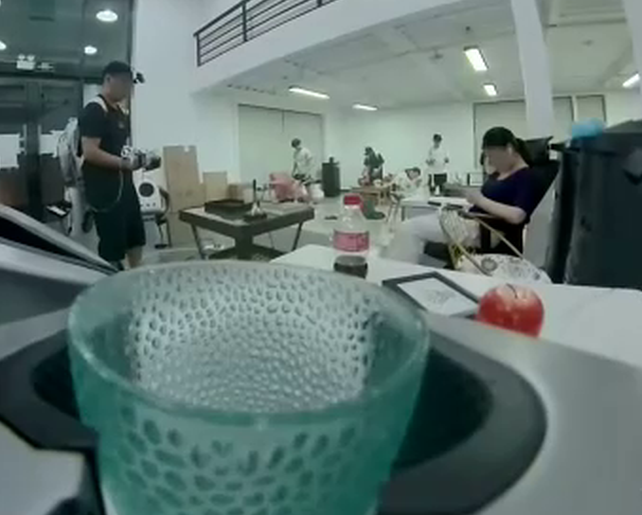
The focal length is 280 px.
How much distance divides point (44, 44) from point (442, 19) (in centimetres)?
584.5

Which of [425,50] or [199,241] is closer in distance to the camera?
[199,241]

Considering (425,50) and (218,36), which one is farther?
(218,36)

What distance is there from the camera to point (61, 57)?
8.355 feet

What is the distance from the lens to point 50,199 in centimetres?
320.3

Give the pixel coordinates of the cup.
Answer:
(243, 430)

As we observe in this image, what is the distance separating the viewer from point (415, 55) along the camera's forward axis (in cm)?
339.3

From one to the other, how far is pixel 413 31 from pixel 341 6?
0.918 metres

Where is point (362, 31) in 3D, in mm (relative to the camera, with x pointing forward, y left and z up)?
(2488, -588, 2362)

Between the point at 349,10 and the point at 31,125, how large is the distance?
16.276 feet

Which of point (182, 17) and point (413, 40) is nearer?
point (413, 40)

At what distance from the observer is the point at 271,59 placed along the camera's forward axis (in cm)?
324.3

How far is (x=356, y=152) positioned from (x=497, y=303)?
725.9 cm

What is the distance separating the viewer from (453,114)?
215.77 inches

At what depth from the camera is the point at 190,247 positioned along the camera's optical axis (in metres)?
2.899

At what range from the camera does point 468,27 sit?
2583mm

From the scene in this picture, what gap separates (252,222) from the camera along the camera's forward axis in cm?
136.7

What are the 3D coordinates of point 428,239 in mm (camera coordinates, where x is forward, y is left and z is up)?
(1630, -604, 83)
